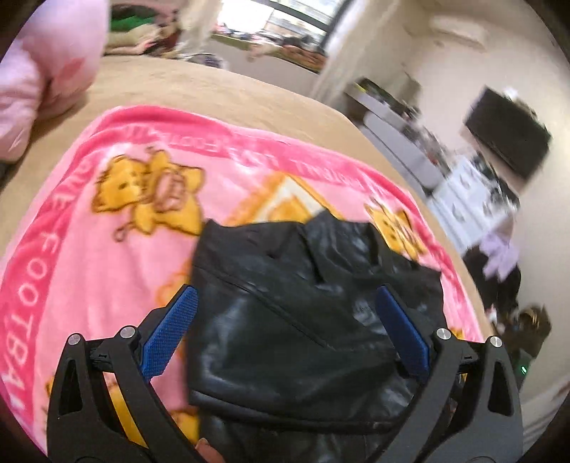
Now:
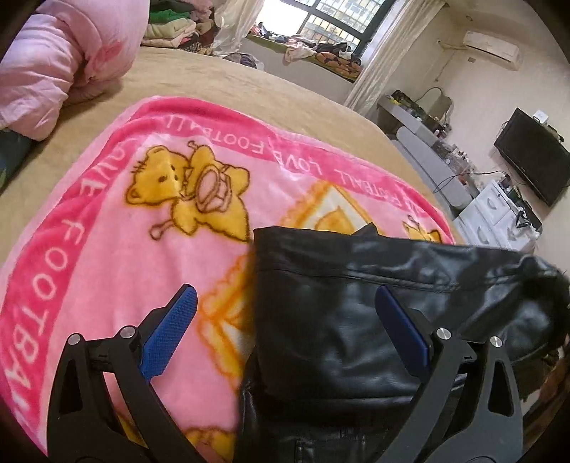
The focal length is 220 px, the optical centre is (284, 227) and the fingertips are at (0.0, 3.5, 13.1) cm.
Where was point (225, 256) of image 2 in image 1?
[181, 250]
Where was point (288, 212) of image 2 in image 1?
[242, 204]
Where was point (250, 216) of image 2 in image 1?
[204, 211]
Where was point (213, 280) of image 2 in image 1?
[170, 273]
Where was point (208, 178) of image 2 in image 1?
[165, 180]
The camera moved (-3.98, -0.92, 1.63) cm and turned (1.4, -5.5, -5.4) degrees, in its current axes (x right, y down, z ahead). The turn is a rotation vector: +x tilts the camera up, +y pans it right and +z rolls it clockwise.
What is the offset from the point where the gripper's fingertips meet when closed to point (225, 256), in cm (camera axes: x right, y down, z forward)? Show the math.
Same point in image 1: (181, 250)
Lens distortion: too large to triangulate
Estimated depth ≈ 25.8 cm
Right of the camera ≈ -7.1 cm
Down from the camera ≈ 3.5 cm
Offset = (right, down, depth) − fingertips = (-7.1, 3.5, 25.8) − (0.0, 3.5, 13.1) = (-7.1, 0.0, 12.7) cm
Between the fingers? no
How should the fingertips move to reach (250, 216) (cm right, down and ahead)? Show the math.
Same point in image 1: (204, 211)
Lens distortion: too large to triangulate
Estimated depth ≈ 31.8 cm
Right of the camera = (x − centre x) × depth ÷ focal length = (250 − 284) × 31.8 ÷ 220 = -4.9 cm
Down from the camera = (y − centre y) × depth ÷ focal length = (216 − 227) × 31.8 ÷ 220 = -1.6 cm
Offset = (right, down, depth) − fingertips = (-4.9, -1.6, 31.8) − (0.0, 3.5, 13.1) = (-4.9, -5.1, 18.7) cm
Between the fingers? no
